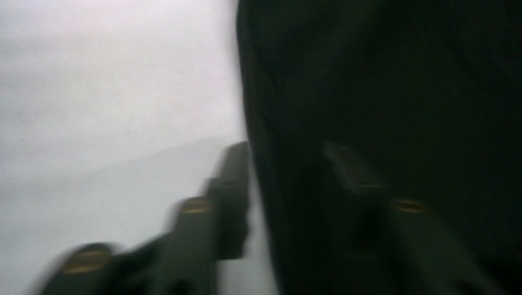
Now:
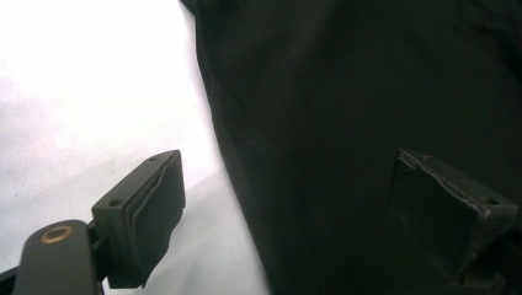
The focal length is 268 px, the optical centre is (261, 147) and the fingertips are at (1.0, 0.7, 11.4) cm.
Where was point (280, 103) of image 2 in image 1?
[314, 91]
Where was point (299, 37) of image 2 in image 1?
[344, 25]
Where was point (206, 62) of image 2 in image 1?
[246, 33]
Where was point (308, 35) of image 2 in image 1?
[353, 24]
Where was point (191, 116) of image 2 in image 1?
[220, 87]
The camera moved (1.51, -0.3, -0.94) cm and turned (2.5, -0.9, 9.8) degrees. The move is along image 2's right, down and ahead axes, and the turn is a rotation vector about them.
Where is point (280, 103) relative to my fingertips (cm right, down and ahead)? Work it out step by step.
Match in image 1: (314, 91)
Lens distortion: small
With the camera's turn undone = (314, 91) rotated by (-2.5, 0.9, -9.8) degrees = (309, 94)
Disparity in x = 309 - 280 = 29 px
Pixels from centre = 309 - 261 = 48 px
Depth = (focal length * move right - pixels from centre * move ahead) / disparity = (268 * 1.51 - 48 * (-0.94)) / 29 = (404.68 - (-45.12)) / 29 = 449.8 / 29 = 15.5 cm
Right of the camera = (x - centre x) * depth / focal length = (280 - 261) * 15.5 / 268 = 1.1 cm
Down from the camera = (y - centre y) * depth / focal length = (103 - 147) * 15.5 / 268 = -2.5 cm
Offset = (right, down, depth) - fingertips = (1.1, -2.5, 15.5) - (1.0, 0.7, 11.4) = (0.1, -3.2, 4.1) cm
Between the fingers? no
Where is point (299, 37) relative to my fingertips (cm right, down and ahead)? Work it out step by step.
Match in image 1: (344, 25)
Lens distortion: small
With the camera's turn undone = (344, 25) rotated by (-2.5, 0.9, -9.8) degrees = (326, 26)
Disparity in x = 326 - 299 = 27 px
Pixels from centre = 326 - 261 = 65 px
Depth = (focal length * move right - pixels from centre * move ahead) / disparity = (268 * 1.51 - 65 * (-0.94)) / 27 = (404.68 - (-61.1)) / 27 = 465.78 / 27 = 17.3 cm
Right of the camera = (x - centre x) * depth / focal length = (299 - 261) * 17.3 / 268 = 2.5 cm
Down from the camera = (y - centre y) * depth / focal length = (37 - 147) * 17.3 / 268 = -7.1 cm
Offset = (right, down, depth) - fingertips = (2.5, -7.1, 17.3) - (1.0, 0.7, 11.4) = (1.5, -7.8, 5.9) cm
Between the fingers? no
